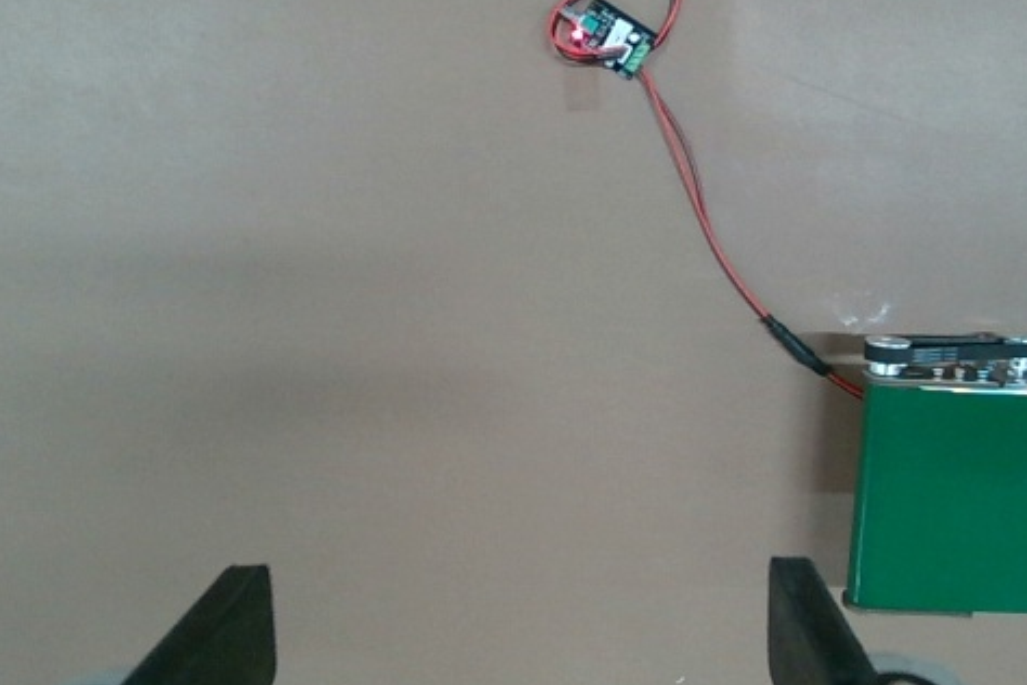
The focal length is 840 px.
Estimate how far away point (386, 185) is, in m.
0.574
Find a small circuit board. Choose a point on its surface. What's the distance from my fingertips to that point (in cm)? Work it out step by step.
Where the fingertips would meet: pixel (526, 580), depth ≈ 16.4 cm
Small circuit board: pixel (603, 24), depth ≈ 55.1 cm
Ahead = object depth - fingertip depth = 55.1 - 16.4 = 38.7 cm
Right of the fingertips ≈ 2.6 cm
Down from the fingertips ≈ -21.8 cm
Straight-line distance = √(ahead² + right² + down²) = √(38.7² + 2.6² + (-21.8)²) = 44.5 cm
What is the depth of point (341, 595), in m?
0.611
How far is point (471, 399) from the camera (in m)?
0.594
